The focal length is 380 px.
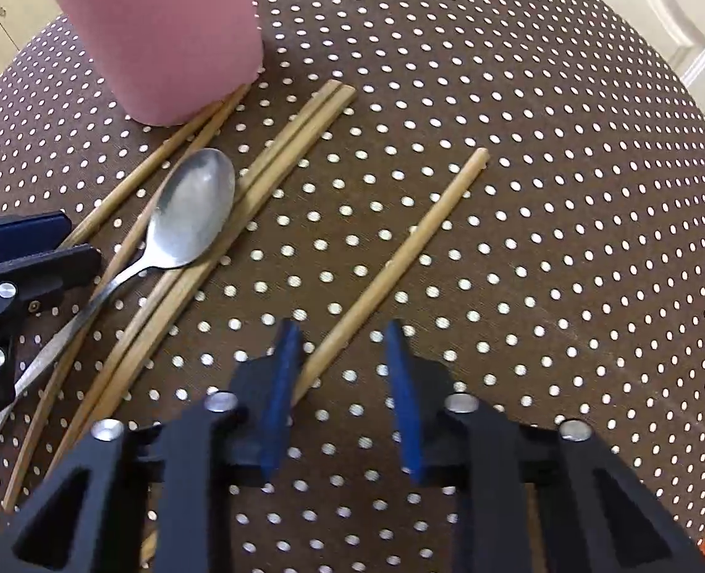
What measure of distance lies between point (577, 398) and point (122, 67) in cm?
21.4

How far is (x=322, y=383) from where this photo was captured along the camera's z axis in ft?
0.41

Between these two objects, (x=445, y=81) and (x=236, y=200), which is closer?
(x=236, y=200)

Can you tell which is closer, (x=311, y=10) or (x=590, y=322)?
(x=590, y=322)

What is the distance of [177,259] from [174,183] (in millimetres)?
31

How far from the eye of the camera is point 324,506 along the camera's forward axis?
116 millimetres

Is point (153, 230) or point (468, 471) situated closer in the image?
point (468, 471)

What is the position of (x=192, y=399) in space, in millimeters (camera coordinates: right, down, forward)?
(-55, 41, 122)

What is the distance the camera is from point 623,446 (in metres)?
0.12

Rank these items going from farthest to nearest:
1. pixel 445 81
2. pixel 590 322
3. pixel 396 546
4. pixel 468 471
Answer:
pixel 445 81
pixel 590 322
pixel 396 546
pixel 468 471

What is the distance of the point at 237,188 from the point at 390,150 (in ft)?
0.21

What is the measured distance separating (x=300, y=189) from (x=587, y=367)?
13.4cm

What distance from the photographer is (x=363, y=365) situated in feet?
0.42

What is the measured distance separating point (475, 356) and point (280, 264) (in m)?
0.08

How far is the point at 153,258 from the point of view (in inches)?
5.05

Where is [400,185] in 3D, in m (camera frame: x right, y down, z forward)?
(0.019, -0.039, 0.143)

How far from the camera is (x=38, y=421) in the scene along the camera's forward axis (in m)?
0.11

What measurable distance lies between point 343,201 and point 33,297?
0.373ft

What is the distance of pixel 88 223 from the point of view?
131 millimetres

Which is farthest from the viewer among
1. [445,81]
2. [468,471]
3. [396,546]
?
[445,81]

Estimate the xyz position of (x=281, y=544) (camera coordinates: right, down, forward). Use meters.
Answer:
(-0.024, 0.093, 0.112)

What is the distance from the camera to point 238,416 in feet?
0.26

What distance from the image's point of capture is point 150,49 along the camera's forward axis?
10.0 cm
